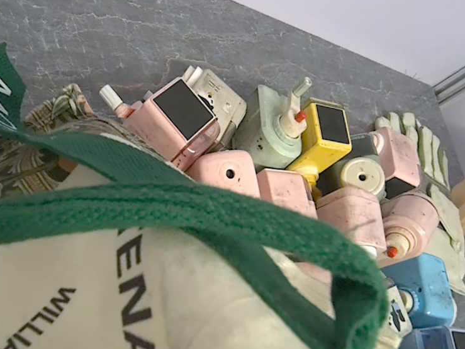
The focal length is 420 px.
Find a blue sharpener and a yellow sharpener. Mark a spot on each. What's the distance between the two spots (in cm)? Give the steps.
Blue sharpener: pixel (419, 277), depth ≈ 50.4 cm
Yellow sharpener: pixel (326, 135), depth ≈ 45.4 cm
Offset across the image ≈ 19.7 cm
Depth offset = 50.4 - 45.4 = 5.0 cm
Straight-line distance = √(offset across the image² + depth offset²) = √(19.7² + 5.0²) = 20.3 cm
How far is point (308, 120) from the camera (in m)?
0.464
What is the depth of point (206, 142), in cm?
36.6
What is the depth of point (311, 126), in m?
0.455
